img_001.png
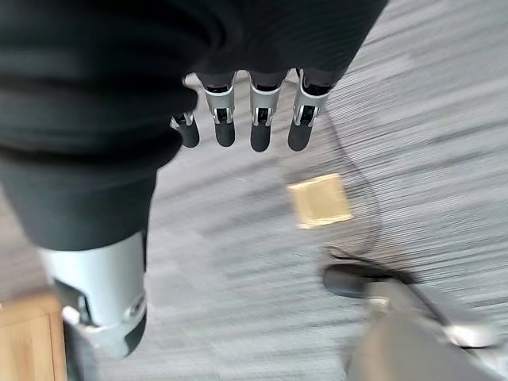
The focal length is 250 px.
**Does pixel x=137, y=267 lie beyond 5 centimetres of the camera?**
Yes.

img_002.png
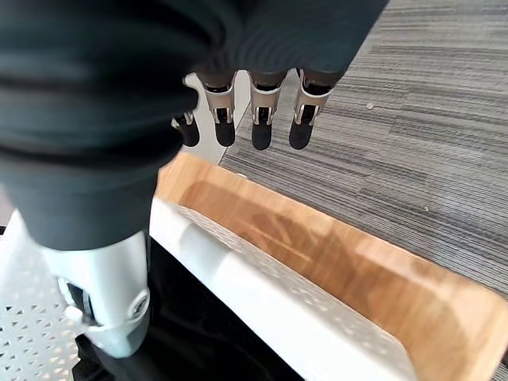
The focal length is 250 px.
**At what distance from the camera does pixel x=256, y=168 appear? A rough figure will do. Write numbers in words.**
Eighty centimetres.

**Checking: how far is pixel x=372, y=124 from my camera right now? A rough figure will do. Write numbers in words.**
Sixty-three centimetres.

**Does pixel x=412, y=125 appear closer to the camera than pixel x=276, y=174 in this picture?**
Yes.

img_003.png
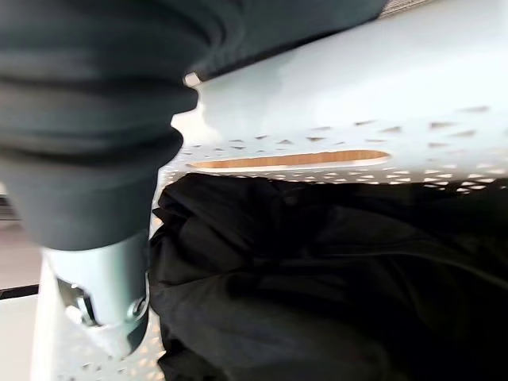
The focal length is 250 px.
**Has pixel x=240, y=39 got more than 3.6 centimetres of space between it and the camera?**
Yes.

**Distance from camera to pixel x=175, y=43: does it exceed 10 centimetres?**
No.

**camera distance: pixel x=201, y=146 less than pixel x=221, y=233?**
Yes.

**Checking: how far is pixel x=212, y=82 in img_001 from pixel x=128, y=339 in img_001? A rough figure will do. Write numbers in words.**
Eleven centimetres.

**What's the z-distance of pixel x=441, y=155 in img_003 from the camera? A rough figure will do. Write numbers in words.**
Eight centimetres.

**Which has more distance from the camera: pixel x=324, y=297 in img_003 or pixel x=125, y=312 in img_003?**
Pixel x=324, y=297 in img_003.

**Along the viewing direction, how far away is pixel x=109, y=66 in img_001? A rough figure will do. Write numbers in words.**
Five centimetres.

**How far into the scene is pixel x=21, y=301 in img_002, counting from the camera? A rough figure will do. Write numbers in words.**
Nineteen centimetres.

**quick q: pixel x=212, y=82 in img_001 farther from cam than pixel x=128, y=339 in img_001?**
Yes.

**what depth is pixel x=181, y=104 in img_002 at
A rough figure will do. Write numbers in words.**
Six centimetres.

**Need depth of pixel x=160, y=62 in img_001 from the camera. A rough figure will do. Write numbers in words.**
Five centimetres.

